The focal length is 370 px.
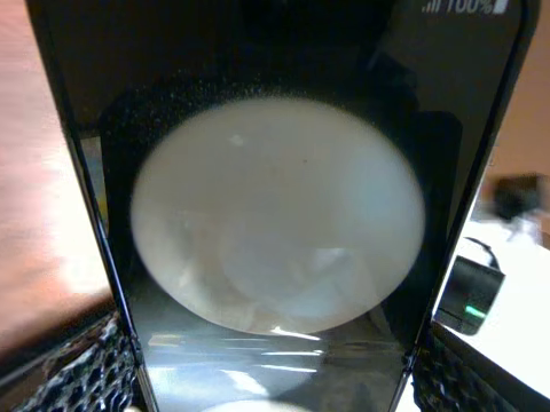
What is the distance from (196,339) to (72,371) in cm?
2.8

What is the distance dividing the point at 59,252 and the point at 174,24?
0.285m

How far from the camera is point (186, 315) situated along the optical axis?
0.085 metres

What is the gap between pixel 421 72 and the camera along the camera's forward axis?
0.060 m

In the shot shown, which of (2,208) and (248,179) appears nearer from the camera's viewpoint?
(248,179)

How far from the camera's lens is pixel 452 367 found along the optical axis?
0.077 metres

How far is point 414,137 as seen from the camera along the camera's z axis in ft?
0.216

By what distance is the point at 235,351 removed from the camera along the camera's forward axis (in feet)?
0.298

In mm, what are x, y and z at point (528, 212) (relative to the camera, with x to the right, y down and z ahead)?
(209, 5, 301)

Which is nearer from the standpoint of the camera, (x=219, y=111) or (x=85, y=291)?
(x=219, y=111)

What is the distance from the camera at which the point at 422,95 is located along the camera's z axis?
0.203ft

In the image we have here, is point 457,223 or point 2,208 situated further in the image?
point 2,208

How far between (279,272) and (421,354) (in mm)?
44

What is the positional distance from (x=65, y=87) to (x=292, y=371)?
3.18 inches

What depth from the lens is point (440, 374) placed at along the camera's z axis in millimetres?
82

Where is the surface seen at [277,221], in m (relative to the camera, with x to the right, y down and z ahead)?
(0.001, 0.003, 0.074)

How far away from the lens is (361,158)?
0.068 m

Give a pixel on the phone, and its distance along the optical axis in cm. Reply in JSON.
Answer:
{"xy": [274, 218], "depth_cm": 7.4}
